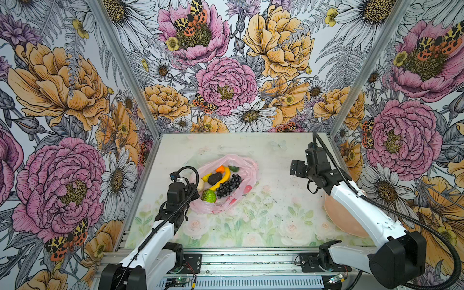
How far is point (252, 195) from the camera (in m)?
0.956
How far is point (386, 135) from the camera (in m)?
0.825
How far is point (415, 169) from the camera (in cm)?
70.1
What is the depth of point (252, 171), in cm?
94.5
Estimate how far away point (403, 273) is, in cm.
40.4
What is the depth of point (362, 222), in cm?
47.9
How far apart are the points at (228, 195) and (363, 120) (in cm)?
81.5
